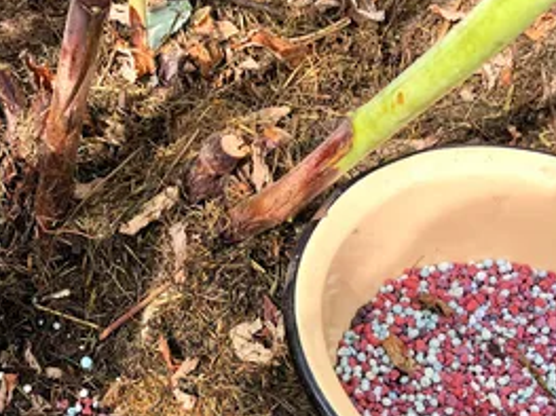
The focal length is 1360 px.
Seen from the camera, the reddish plant stem at x=292, y=188 lies at a depth of five hundred eight millimetres.
